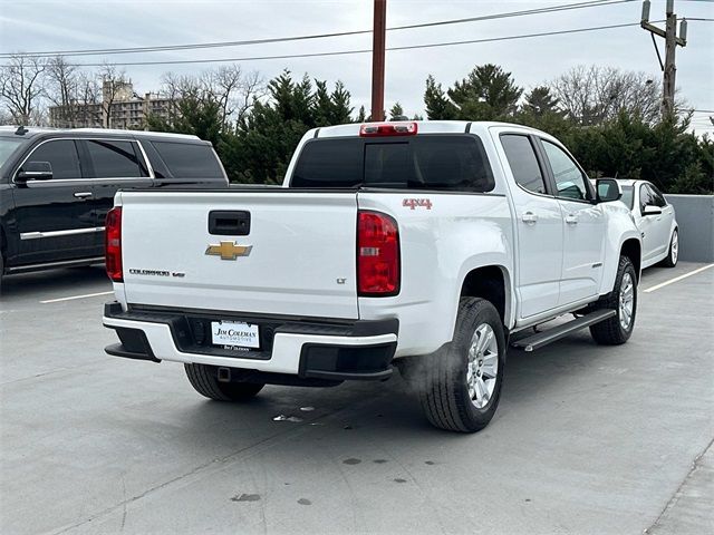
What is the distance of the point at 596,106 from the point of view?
202 ft

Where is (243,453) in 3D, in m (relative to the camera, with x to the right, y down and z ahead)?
(-0.67, 1.11, 4.97)

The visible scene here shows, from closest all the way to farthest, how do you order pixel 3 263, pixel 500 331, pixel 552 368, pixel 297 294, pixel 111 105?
pixel 297 294
pixel 500 331
pixel 552 368
pixel 3 263
pixel 111 105

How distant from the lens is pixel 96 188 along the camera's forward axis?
1123 centimetres

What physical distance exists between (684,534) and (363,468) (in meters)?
1.71

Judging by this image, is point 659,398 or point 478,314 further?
point 659,398

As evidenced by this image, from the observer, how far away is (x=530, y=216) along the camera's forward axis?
5906mm

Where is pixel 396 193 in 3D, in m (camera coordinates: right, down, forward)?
(0.21, -0.40, 4.48)

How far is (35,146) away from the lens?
10570 mm

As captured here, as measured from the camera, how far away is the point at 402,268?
4.42 m

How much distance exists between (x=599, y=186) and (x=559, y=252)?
1304 millimetres

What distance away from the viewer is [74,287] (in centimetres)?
1157

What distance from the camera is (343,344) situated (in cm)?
432

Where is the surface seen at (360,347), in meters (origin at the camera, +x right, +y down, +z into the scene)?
(0.02, 0.42, 4.34)

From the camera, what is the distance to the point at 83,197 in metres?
11.0

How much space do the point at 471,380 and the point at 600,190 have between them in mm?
2972

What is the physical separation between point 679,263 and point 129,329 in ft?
44.3

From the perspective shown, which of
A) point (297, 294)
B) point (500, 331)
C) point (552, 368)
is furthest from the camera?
point (552, 368)

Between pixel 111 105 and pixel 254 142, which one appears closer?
pixel 254 142

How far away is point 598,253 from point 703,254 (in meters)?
10.2

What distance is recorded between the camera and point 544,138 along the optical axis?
6840 millimetres

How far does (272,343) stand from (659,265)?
12.5 m
